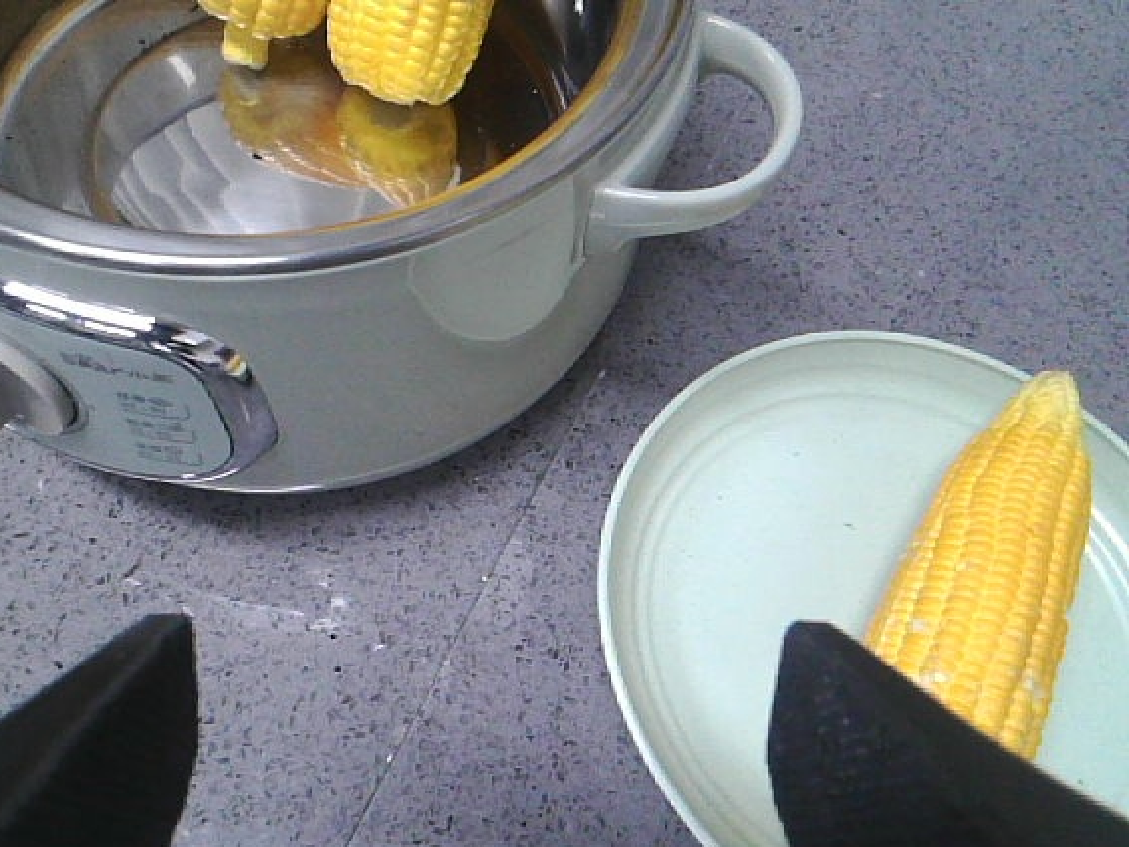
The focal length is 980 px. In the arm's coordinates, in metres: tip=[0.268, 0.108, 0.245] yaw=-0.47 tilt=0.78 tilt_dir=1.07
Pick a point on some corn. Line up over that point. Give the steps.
Corn: at (973, 613)
Where the gripper would land: (460, 800)
Error right in the picture ≈ 0.141 m
Error up in the picture ≈ 0.049 m
Picture right, in the arm's axes = (cos(yaw), sin(yaw)) = (cos(-0.47), sin(-0.47)) = (0.892, -0.453)
Picture up, in the arm's axes = (-sin(yaw), cos(yaw)) = (0.453, 0.892)
Move = error right × picture right + error up × picture up = 0.141 × (0.892, -0.453) + 0.049 × (0.453, 0.892) = (0.148, -0.020) m
Target = tip + move = (0.268, 0.108) + (0.148, -0.020) = (0.416, 0.088) m
Distance to move = √(0.148² + (-0.020)²) = 0.149 m
Lined up before the move (within 0.02 m)? 0.149 ≥ 0.02, so no
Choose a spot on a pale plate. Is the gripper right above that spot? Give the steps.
Pale plate: at (768, 496)
Where the gripper would land: (460, 800)
Error right in the picture ≈ 0.102 m
Error up in the picture ≈ 0.099 m
Picture right, in the arm's axes = (cos(yaw), sin(yaw)) = (cos(-0.47), sin(-0.47)) = (0.892, -0.453)
Picture up, in the arm's axes = (-sin(yaw), cos(yaw)) = (0.453, 0.892)
Move = error right × picture right + error up × picture up = 0.102 × (0.892, -0.453) + 0.099 × (0.453, 0.892) = (0.136, 0.042) m
Target = tip + move = (0.268, 0.108) + (0.136, 0.042) = (0.404, 0.150) m
Distance to move = √(0.136² + 0.042²) = 0.142 m
Lined up (within 0.02 m)? 0.142 ≥ 0.02, so no
